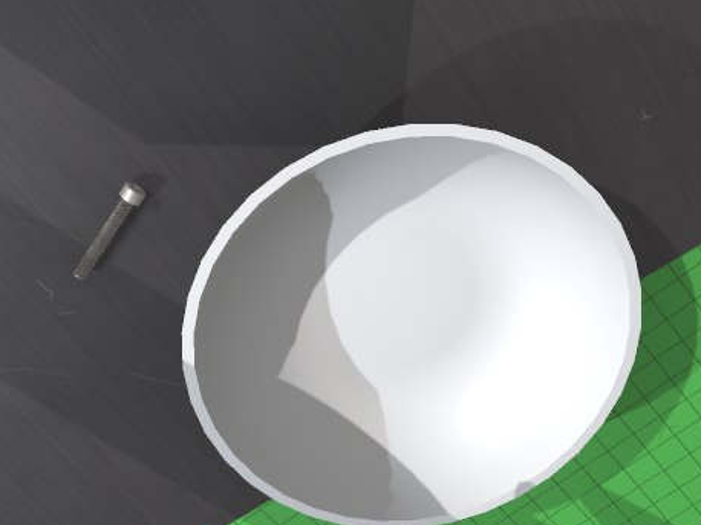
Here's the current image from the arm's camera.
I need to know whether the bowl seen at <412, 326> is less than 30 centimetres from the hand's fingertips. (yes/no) yes
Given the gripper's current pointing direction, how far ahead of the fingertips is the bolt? To be level with the bolt, the gripper must still advance 14.4 centimetres.
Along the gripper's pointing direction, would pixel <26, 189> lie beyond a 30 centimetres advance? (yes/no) no
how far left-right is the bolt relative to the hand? Measured left/right from the fingertips, the bolt sits 3.9 centimetres to the left.
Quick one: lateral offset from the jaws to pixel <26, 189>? The horizontal offset in the image from the tool tip to pixel <26, 189> is 6.1 centimetres to the left.
